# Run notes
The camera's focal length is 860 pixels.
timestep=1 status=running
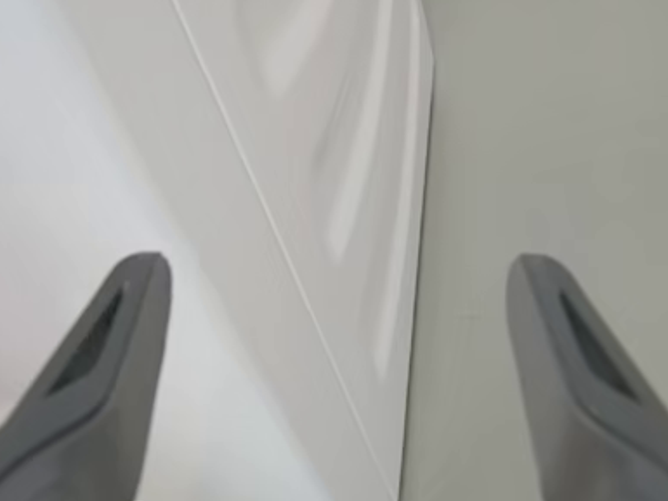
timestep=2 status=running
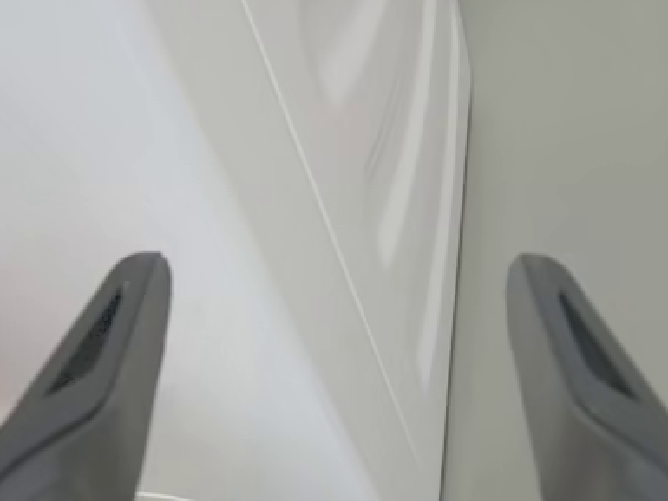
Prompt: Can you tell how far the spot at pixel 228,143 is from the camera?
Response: About 23.2 centimetres

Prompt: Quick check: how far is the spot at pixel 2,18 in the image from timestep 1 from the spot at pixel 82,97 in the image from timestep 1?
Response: About 2.5 centimetres

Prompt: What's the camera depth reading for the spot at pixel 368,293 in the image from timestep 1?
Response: About 43.5 centimetres

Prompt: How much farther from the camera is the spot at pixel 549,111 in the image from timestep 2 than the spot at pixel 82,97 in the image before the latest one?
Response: 50.4 centimetres

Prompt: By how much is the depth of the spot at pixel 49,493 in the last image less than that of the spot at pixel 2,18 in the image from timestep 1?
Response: 11.2 centimetres

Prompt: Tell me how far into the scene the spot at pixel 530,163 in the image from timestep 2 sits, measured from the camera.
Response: About 66.8 centimetres

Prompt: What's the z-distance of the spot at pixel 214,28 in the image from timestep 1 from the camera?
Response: About 26.3 centimetres

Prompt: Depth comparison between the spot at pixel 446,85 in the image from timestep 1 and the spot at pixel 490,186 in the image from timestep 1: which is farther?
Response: The spot at pixel 446,85 in the image from timestep 1

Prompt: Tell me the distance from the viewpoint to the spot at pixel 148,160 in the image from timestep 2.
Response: About 22.3 centimetres

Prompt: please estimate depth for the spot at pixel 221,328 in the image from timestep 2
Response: About 27.4 centimetres

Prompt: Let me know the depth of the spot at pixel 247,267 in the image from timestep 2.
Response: About 25.1 centimetres

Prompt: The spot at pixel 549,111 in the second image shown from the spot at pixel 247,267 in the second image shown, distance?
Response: About 50.9 centimetres

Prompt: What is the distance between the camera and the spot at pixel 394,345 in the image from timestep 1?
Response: About 49.3 centimetres

